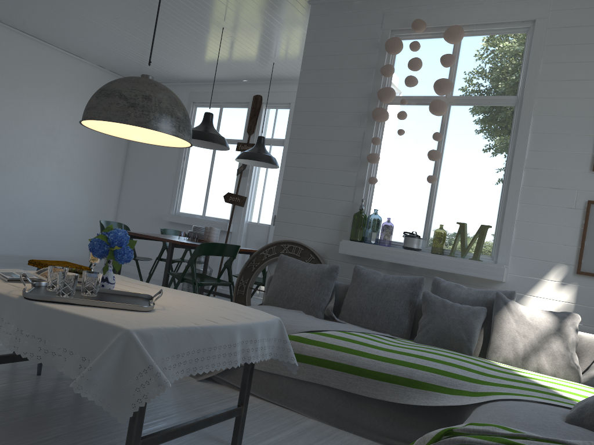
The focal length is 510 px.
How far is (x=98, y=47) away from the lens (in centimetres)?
827

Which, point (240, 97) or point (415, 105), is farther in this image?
point (240, 97)

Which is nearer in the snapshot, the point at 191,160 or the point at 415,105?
the point at 415,105

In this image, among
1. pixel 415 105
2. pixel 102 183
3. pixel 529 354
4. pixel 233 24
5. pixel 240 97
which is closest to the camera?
pixel 529 354

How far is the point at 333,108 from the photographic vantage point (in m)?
5.23

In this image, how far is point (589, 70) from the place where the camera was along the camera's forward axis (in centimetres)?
410

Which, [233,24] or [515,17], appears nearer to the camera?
[515,17]

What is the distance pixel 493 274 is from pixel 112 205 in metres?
7.88

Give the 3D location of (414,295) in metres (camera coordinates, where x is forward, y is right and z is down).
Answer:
(4.15, 0.95, 0.51)

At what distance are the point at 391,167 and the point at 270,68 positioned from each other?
3763mm

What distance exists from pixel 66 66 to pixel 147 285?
23.1 feet

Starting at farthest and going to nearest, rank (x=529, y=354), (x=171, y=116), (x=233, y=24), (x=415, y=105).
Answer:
(x=233, y=24)
(x=415, y=105)
(x=529, y=354)
(x=171, y=116)

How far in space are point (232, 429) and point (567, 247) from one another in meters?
2.91

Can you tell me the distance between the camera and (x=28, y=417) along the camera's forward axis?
273cm

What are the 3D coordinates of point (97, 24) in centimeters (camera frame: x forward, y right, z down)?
(721, -280, -291)

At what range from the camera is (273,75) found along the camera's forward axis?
823 cm

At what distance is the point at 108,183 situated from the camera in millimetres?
9887

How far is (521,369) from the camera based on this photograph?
3470 millimetres

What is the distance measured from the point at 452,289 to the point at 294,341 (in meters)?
1.33

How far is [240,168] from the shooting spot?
8518mm

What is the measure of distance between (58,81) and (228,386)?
23.3ft

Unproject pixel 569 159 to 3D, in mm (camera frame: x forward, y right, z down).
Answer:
(4112, 2182, -582)

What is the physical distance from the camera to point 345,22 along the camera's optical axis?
5250 mm
